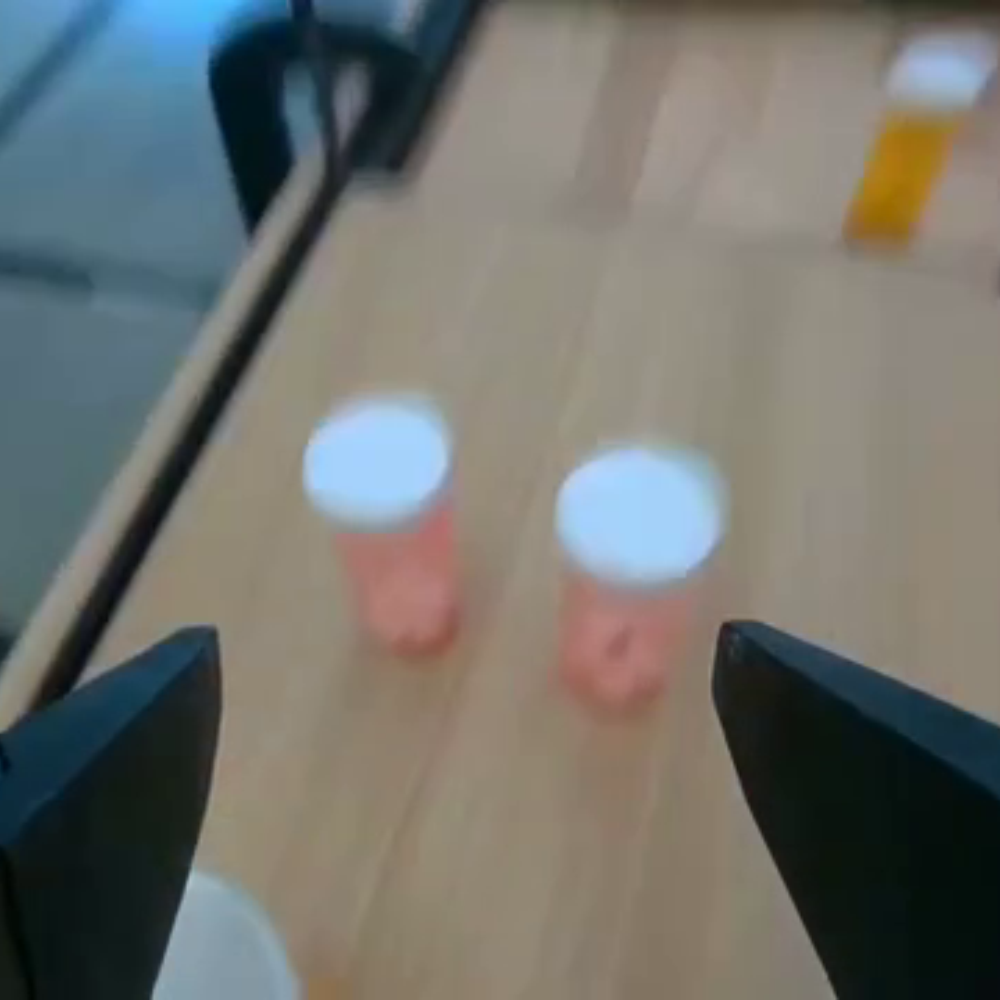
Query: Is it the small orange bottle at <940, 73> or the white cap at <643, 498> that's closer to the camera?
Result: Looks like the white cap.
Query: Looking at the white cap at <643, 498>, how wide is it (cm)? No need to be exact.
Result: Best guess: 3 cm.
